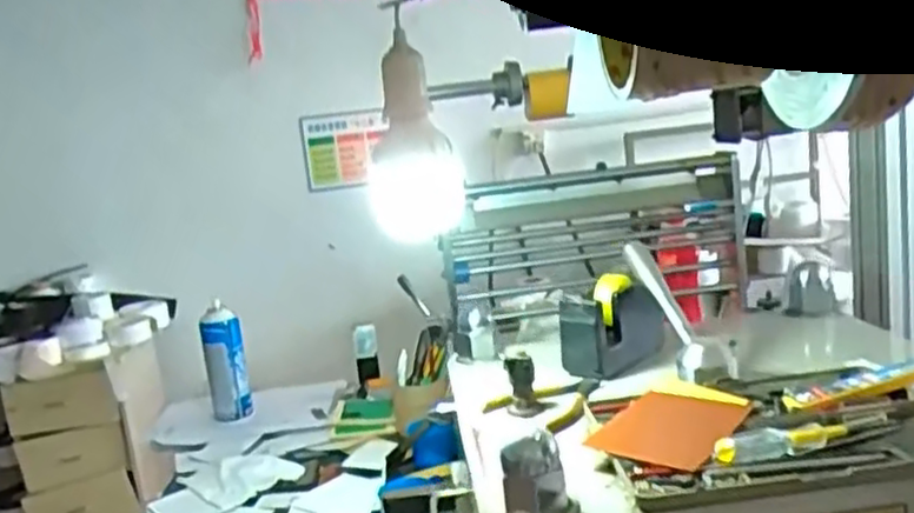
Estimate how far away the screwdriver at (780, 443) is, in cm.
58.8
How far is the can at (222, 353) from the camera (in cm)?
142.0
